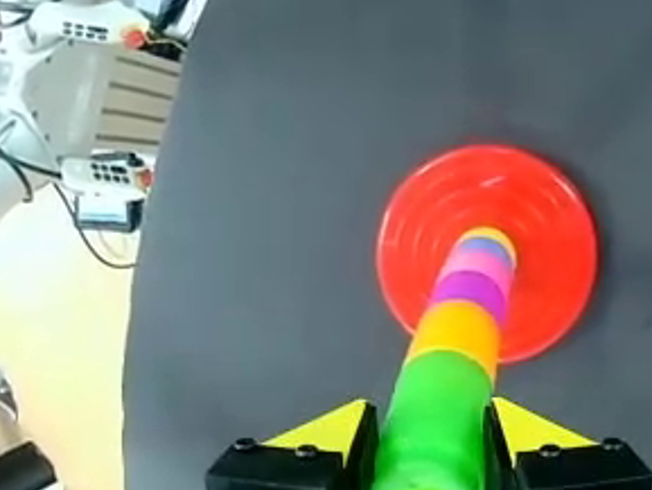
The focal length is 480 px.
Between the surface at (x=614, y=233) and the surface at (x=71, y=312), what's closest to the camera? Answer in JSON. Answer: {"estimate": "surface at (x=614, y=233)"}
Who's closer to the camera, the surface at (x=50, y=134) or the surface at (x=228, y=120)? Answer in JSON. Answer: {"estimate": "surface at (x=228, y=120)"}
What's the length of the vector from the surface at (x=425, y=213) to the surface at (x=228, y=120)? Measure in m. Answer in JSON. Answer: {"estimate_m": 0.218}
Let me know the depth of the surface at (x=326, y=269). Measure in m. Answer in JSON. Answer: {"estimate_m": 0.417}
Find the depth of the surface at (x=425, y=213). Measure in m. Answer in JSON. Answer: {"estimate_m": 0.351}
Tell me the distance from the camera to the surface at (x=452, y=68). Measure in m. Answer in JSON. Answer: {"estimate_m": 0.354}
